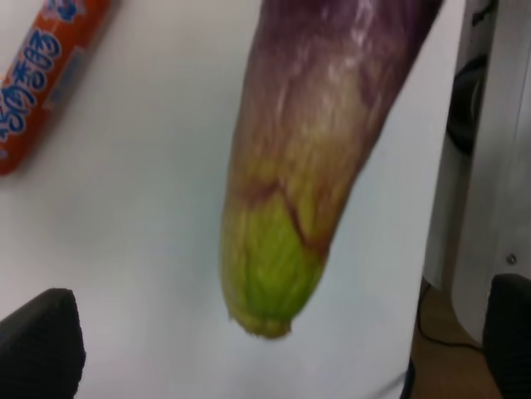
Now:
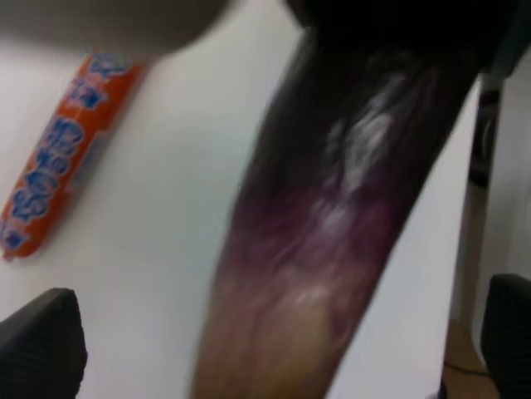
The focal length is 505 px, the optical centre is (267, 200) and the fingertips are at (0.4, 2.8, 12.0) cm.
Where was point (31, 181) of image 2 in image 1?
[7, 96]
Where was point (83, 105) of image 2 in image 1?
[60, 17]
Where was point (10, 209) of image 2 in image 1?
out of view
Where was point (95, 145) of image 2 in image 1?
[74, 62]
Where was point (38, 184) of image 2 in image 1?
[14, 99]
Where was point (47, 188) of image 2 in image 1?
[24, 103]
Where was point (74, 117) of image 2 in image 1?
[51, 30]
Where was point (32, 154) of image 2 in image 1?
[9, 68]
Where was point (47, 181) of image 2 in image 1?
[24, 97]
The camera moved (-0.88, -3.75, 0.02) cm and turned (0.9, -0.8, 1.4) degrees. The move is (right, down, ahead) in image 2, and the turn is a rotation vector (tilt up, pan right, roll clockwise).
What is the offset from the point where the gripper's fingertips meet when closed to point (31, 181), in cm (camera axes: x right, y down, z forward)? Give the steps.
Same point in image 1: (7, 96)
Lens distortion: small
With the camera's turn undone = (7, 96) rotated by (-0.9, 0.8, -1.4) degrees = (14, 111)
Disparity in y = 111 - 181 = -70 px
Pixels from centre = 111 - 200 = -89 px
Depth = (focal length · move down - pixels from centre · move ahead) / disparity = (505 · (-3.75) - (-89) · 0.02) / (-70) = (-1893.75 - (-1.78)) / (-70) = -1891.97 / (-70) = 27.0 cm
Right of the camera = (x - centre x) · depth / focal length = (31 - 267) · 27.0 / 505 = -12.6 cm
Down from the camera = (y - centre y) · depth / focal length = (181 - 200) · 27.0 / 505 = -1.0 cm
From the fingertips = (right, down, depth) - fingertips = (-12.6, -1.0, 27.0) - (0.4, 2.8, 12.0) = (-13.0, -3.8, 15.0) cm
Between the fingers? no
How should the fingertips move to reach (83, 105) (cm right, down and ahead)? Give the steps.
Same point in image 1: (60, 17)
Lens distortion: small
With the camera's turn undone = (60, 17) rotated by (-0.9, 0.8, -1.4) degrees = (65, 32)
Disparity in y = 32 - 105 = -73 px
Pixels from centre = 32 - 200 = -168 px
Depth = (focal length · move down - pixels from centre · move ahead) / disparity = (505 · (-3.75) - (-168) · 0.02) / (-73) = (-1893.75 - (-3.36)) / (-73) = -1890.39 / (-73) = 25.9 cm
Right of the camera = (x - centre x) · depth / focal length = (83 - 267) · 25.9 / 505 = -9.4 cm
Down from the camera = (y - centre y) · depth / focal length = (105 - 200) · 25.9 / 505 = -4.9 cm
From the fingertips = (right, down, depth) - fingertips = (-9.4, -4.9, 25.9) - (0.4, 2.8, 12.0) = (-9.8, -7.7, 13.9) cm
Between the fingers? no
